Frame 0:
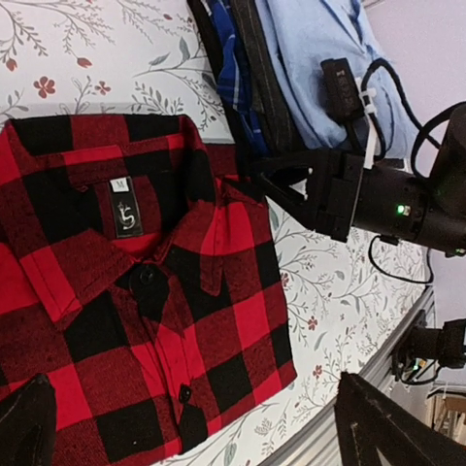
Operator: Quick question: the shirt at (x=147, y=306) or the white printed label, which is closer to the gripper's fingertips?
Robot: the shirt
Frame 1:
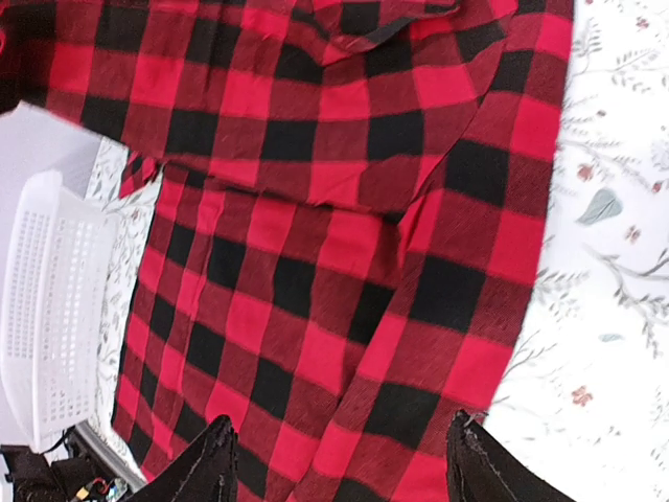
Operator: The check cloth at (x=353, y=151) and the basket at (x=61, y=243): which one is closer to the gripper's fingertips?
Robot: the check cloth
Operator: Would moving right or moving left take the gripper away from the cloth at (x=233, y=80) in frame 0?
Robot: left
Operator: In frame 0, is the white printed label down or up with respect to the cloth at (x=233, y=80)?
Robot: down
